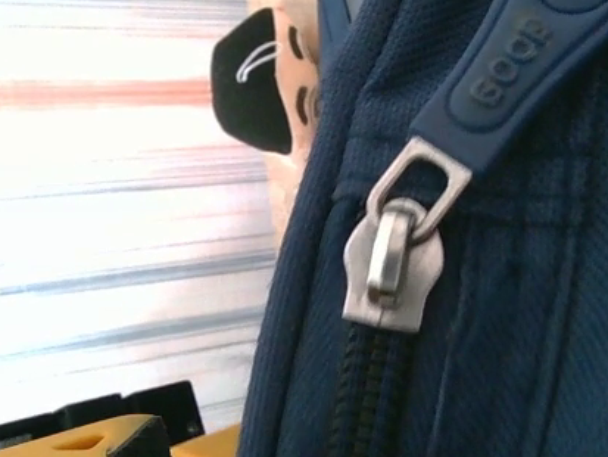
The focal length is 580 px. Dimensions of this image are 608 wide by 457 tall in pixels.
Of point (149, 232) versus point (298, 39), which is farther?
point (149, 232)

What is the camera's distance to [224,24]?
0.734 meters

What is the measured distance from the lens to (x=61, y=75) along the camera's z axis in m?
0.694

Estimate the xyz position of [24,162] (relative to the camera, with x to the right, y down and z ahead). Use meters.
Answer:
(-0.317, -0.075, 0.688)

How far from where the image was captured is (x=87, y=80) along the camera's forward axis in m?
0.702

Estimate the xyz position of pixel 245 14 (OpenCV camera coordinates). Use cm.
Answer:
(-7.3, -27.1, 73.8)

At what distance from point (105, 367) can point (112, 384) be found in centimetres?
2.2

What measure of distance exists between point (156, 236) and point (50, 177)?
0.444 ft

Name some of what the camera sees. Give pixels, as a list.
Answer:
- metal zipper slider (392, 269)

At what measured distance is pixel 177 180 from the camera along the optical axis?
0.732 metres

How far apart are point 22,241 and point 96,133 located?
14.9 centimetres

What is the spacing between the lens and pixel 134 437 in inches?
3.31

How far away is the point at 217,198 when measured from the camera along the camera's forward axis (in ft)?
2.448

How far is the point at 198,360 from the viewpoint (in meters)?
0.738

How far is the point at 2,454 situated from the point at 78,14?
0.707 m

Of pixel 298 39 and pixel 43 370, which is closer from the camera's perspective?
pixel 298 39

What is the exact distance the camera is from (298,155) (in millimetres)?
495
